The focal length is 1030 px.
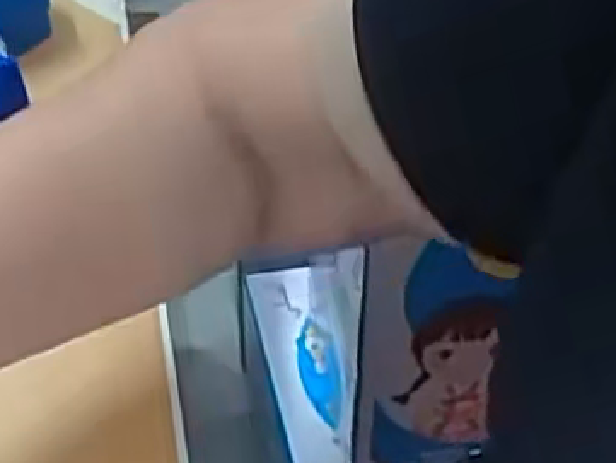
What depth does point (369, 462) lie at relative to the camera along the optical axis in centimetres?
87.6

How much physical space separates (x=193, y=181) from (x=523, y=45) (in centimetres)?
11.9

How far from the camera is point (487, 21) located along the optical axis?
1.016ft

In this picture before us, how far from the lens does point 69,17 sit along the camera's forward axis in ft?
2.186

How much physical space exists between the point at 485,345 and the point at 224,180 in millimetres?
471

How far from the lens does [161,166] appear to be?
348 millimetres

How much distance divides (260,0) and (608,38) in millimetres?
124

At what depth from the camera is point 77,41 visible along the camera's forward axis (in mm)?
660

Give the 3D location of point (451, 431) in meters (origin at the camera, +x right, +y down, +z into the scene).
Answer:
(0.113, 0.160, 0.853)

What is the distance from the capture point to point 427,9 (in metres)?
0.310

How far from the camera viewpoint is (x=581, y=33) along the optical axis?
0.990 feet

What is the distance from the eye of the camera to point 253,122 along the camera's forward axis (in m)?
0.350

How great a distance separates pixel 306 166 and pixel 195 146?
3.9 centimetres

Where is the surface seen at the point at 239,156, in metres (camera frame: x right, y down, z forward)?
(-0.024, -0.026, 0.359)

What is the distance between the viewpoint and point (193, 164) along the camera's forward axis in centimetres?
35.3

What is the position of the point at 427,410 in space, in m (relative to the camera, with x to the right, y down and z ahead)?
(0.092, 0.141, 0.833)
